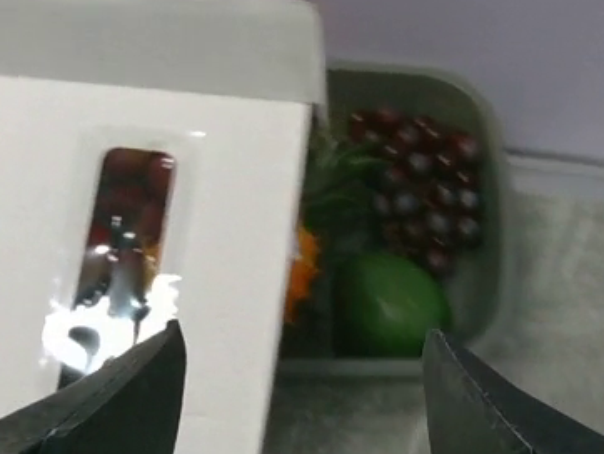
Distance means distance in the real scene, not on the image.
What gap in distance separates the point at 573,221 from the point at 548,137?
75 mm

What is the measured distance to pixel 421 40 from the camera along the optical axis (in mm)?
481

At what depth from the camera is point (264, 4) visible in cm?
33.6

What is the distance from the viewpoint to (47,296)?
1.209ft

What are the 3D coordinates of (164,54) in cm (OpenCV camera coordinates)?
(-7.6, -9.5, 37.0)

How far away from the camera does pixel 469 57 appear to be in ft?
1.581

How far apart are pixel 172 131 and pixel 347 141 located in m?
0.147

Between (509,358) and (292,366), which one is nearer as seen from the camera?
(292,366)

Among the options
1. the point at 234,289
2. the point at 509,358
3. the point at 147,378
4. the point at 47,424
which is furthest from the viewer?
the point at 509,358

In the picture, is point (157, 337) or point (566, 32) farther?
point (566, 32)

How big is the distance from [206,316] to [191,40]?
0.148m

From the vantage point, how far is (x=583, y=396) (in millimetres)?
415

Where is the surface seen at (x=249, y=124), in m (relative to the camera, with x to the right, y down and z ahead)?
(-0.029, -0.057, 0.375)

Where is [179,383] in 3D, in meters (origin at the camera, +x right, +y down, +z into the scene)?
(-0.027, 0.034, 0.143)

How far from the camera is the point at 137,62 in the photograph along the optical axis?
0.376m

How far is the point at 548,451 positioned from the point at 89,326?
32.2cm

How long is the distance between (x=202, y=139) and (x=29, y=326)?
0.466 ft

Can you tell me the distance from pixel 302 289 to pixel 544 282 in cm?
18.5

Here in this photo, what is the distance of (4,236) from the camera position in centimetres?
37.8

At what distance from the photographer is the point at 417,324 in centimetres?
39.0

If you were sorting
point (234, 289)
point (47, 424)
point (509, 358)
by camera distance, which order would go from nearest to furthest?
point (47, 424) < point (234, 289) < point (509, 358)

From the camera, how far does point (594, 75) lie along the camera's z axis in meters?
0.467

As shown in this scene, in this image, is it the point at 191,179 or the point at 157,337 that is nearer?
the point at 157,337
